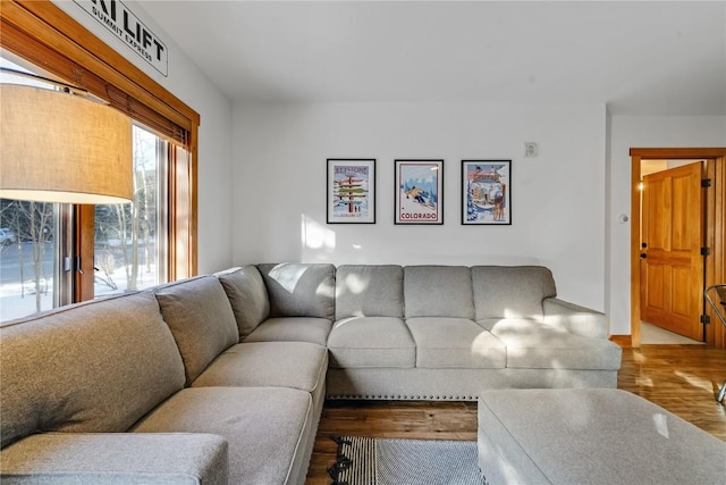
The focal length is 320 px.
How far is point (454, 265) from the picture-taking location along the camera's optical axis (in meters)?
3.22

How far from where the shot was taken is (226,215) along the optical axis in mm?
3094

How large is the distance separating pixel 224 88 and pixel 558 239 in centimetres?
349

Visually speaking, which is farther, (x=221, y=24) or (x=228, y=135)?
(x=228, y=135)

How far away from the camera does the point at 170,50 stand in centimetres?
218

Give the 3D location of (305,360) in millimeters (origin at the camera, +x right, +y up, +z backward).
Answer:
(-308, -635, -1739)

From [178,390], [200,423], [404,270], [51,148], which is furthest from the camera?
[404,270]

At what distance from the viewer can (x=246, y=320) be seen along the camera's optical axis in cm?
218

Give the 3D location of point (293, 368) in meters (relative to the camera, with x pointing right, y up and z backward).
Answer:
(-0.35, -0.63, -1.63)

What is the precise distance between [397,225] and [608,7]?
82.5 inches

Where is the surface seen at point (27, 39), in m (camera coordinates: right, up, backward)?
(-1.31, 0.80, -1.27)

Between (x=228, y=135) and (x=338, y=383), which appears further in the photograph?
(x=228, y=135)

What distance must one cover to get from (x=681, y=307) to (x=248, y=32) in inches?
211

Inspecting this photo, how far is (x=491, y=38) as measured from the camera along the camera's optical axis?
2.15 m

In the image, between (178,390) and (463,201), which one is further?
(463,201)

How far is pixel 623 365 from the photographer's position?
9.57ft

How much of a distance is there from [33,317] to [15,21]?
1.11 meters

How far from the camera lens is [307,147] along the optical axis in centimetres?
320

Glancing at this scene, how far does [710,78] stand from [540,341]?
2.68 m

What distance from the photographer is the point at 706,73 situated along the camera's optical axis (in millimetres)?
2590

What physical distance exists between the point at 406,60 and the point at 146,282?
2.44m

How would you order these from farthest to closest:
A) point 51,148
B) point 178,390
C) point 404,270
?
point 404,270
point 178,390
point 51,148

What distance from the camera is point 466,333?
7.50ft
